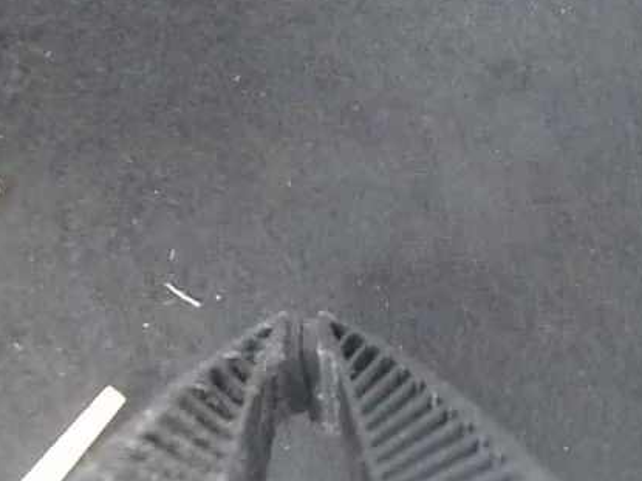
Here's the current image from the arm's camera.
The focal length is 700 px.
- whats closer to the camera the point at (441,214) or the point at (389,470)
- the point at (389,470)
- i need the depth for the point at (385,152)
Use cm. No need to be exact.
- 16 cm
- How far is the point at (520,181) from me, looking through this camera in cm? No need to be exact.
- 16 cm
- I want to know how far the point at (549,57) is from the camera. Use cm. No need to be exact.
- 16 cm
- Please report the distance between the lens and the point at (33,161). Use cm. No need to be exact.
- 15 cm
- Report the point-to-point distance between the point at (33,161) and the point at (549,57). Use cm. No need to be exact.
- 12 cm
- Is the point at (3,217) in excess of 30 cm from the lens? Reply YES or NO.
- NO
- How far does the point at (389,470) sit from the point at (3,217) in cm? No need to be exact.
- 10 cm
